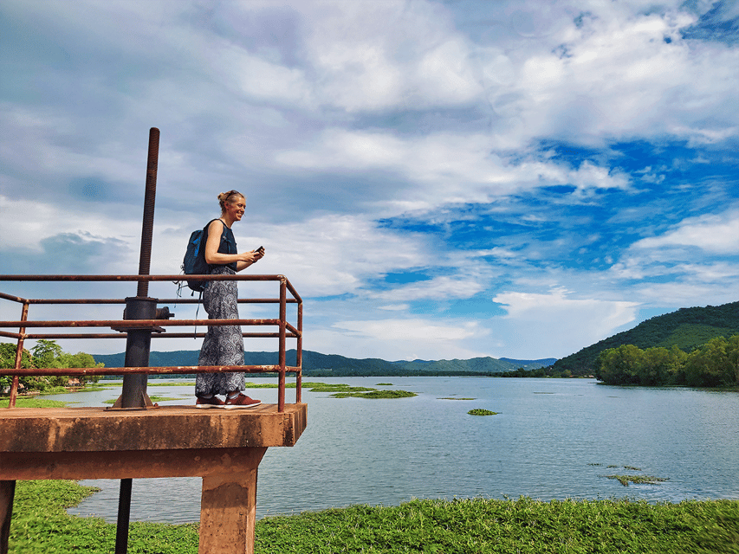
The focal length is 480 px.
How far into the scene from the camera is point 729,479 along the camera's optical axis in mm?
24766

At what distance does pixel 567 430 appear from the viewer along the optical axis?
1700 inches

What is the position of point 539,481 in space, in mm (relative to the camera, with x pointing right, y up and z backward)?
(8421, -10161, -23609)

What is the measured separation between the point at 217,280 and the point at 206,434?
5.67 ft

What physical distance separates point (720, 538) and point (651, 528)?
4.74 feet

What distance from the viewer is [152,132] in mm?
6906

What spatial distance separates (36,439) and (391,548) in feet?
28.9

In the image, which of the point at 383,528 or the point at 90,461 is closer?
the point at 90,461

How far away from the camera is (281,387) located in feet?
17.1

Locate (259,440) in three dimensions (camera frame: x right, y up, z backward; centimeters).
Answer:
(-117, -174, -507)

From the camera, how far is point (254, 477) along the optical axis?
216 inches

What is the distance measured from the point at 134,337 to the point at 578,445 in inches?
1422

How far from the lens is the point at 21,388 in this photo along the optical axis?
6316cm

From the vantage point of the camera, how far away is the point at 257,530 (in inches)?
539

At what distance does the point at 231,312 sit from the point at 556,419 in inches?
2118

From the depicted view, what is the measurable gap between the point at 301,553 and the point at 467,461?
19.3 metres

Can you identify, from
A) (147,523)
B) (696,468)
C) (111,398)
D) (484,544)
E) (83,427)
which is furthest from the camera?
(111,398)

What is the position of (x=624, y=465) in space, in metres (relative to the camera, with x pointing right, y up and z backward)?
(14.91, -11.03, -27.86)

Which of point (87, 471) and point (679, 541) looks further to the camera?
point (679, 541)

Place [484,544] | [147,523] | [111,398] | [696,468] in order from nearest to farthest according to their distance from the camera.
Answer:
[484,544] → [147,523] → [696,468] → [111,398]

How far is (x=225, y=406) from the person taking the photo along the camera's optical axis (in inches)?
227

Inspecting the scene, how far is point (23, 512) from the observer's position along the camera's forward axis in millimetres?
14305

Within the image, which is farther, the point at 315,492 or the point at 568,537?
the point at 315,492
